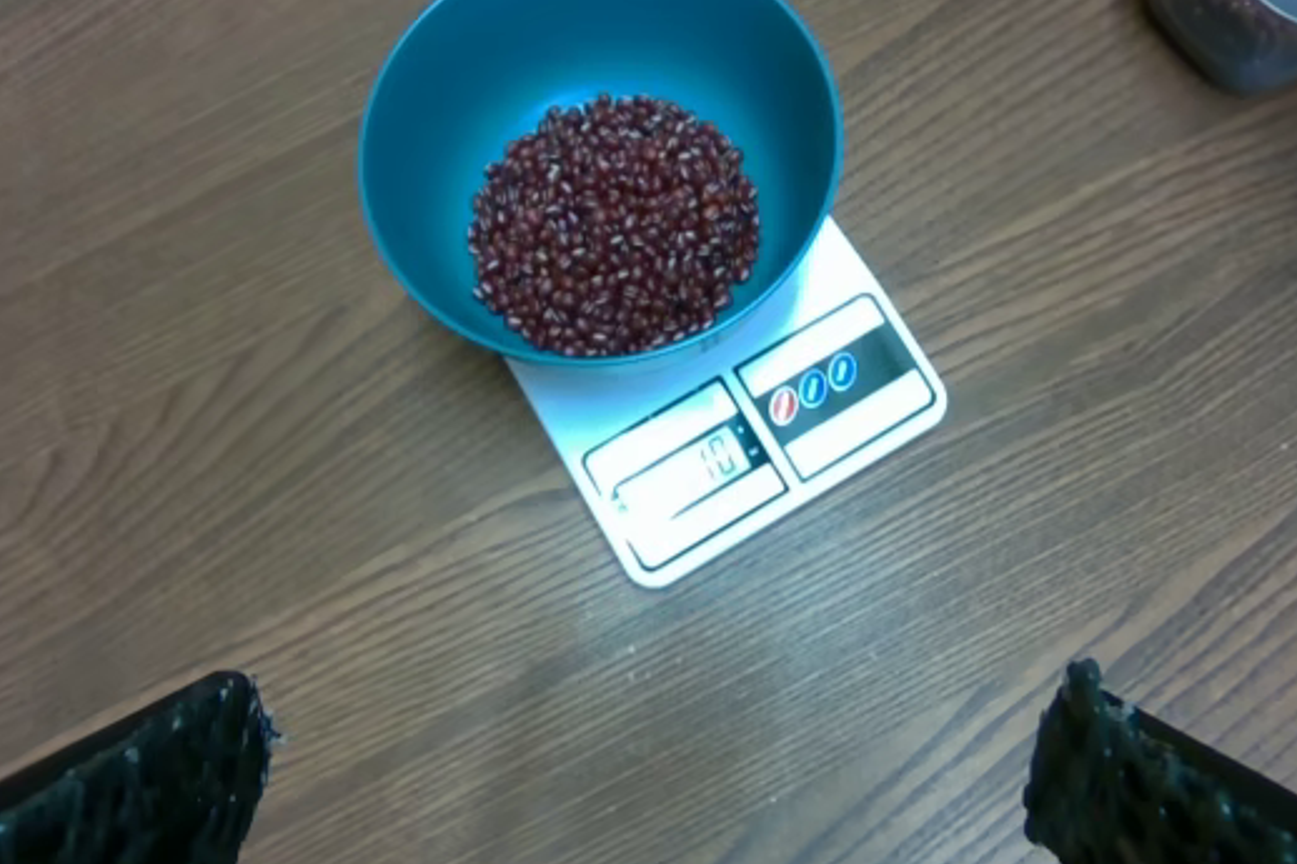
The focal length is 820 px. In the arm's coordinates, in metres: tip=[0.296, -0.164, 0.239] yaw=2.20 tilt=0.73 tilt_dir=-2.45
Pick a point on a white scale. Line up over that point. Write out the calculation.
White scale: pixel (704, 439)
Spot straight below the gripper: (688, 681)
Offset right in the picture ≈ 0.006 m
Offset up in the picture ≈ 0.096 m
Picture right, in the arm's axes = (cos(yaw), sin(yaw)) = (cos(2.20), sin(2.20)) = (-0.589, 0.808)
Picture up, in the arm's axes = (-sin(yaw), cos(yaw)) = (-0.808, -0.589)
Move = offset right · picture right + offset up · picture up = 0.006 · (-0.589, 0.808) + 0.096 · (-0.808, -0.589) = (-0.081, -0.052) m
New position = tip + move = (0.296, -0.164) + (-0.081, -0.052) = (0.215, -0.216) m
Length of the move = √((-0.081)² + (-0.052)²) = 0.096 m
Lined up before moving (within 0.02 m)? 0.096 ≥ 0.02, so no
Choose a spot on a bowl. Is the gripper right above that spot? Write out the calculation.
Bowl: pixel (517, 46)
Spot straight below the gripper: (688, 681)
Offset right in the picture ≈ -0.069 m
Offset up in the picture ≈ 0.245 m
Picture right, in the arm's axes = (cos(yaw), sin(yaw)) = (cos(2.20), sin(2.20)) = (-0.589, 0.808)
Picture up, in the arm's axes = (-sin(yaw), cos(yaw)) = (-0.808, -0.589)
Move = offset right · picture right + offset up · picture up = -0.069 · (-0.589, 0.808) + 0.245 · (-0.808, -0.589) = (-0.157, -0.200) m
New position = tip + move = (0.296, -0.164) + (-0.157, -0.200) = (0.139, -0.364) m
Length of the move = √((-0.157)² + (-0.200)²) = 0.254 m
Lined up (within 0.02 m)? 0.254 ≥ 0.02, so no
